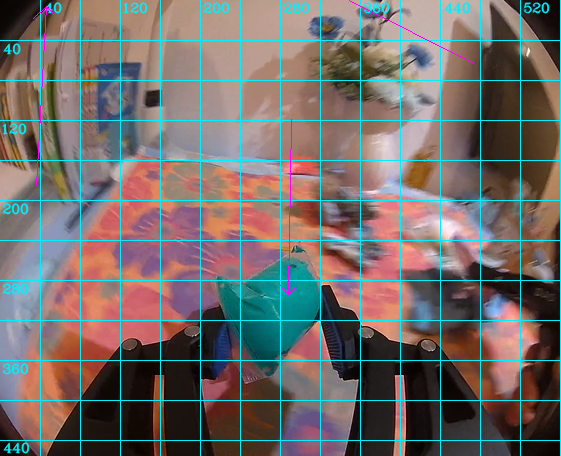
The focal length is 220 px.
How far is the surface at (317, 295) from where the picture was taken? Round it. Approximately 10 cm.
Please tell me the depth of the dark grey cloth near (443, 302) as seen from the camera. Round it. Approximately 18 cm.
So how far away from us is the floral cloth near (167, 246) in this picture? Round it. Approximately 20 cm.
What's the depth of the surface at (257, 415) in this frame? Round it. Approximately 10 cm.
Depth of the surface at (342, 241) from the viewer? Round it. Approximately 24 cm.
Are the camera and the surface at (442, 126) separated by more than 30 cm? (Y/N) Y.
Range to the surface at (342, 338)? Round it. Approximately 7 cm.
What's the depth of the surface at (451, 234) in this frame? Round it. Approximately 24 cm.
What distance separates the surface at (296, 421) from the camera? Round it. Approximately 10 cm.
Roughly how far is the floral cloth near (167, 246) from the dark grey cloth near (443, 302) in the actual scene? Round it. Approximately 30 cm.
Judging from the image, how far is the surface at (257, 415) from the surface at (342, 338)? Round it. Approximately 9 cm.
